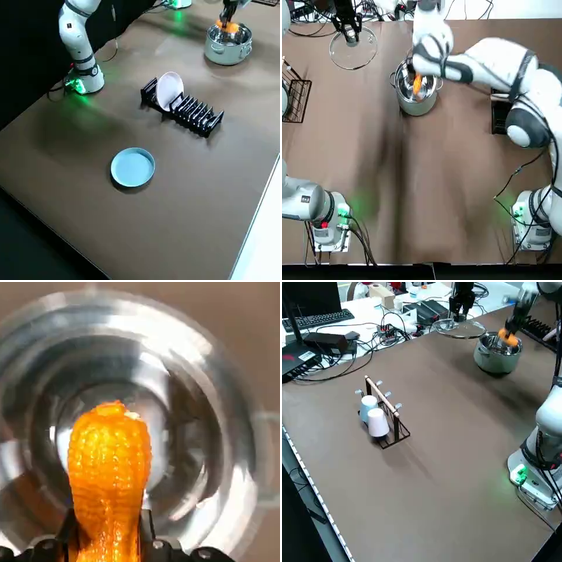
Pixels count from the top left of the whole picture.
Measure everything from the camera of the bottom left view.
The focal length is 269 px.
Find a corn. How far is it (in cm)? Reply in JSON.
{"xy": [108, 461], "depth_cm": 12.6}
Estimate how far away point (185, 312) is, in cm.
28.8
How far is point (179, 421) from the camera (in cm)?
27.3
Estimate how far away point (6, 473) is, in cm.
28.6
